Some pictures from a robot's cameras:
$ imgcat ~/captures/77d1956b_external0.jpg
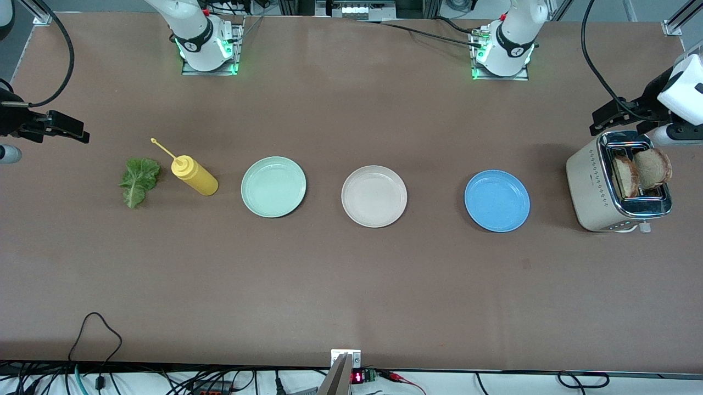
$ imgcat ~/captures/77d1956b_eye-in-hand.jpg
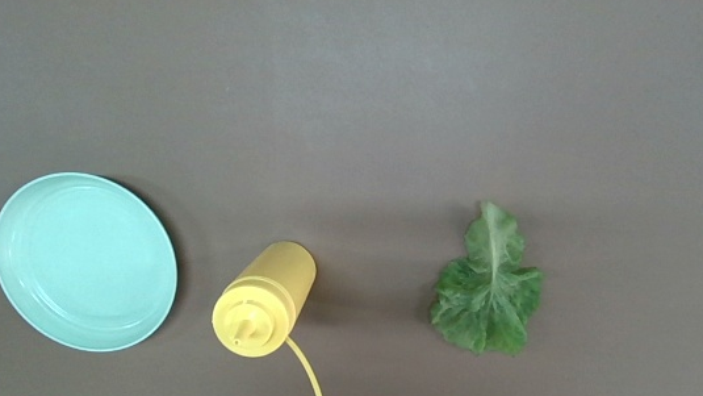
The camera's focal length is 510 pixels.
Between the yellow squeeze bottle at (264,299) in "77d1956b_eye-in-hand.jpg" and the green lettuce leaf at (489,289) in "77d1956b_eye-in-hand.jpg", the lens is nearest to the yellow squeeze bottle.
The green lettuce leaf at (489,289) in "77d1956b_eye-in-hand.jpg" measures 0.11 meters across.
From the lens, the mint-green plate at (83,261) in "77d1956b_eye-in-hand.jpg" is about 0.56 meters away.
